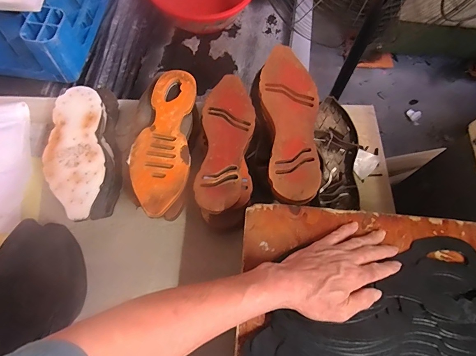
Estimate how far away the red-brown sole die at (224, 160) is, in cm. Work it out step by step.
Edges: (227, 74), (221, 229)
True size ≈ 29.1 cm
Size in the image = sqrt((227 - 221)^2 + (229 - 74)^2) = 155 px
Focal length ≈ 320 px
Distance from the camera = focal length * true size / size in the image = 320 * 29.1 / 155 = 60.1 cm
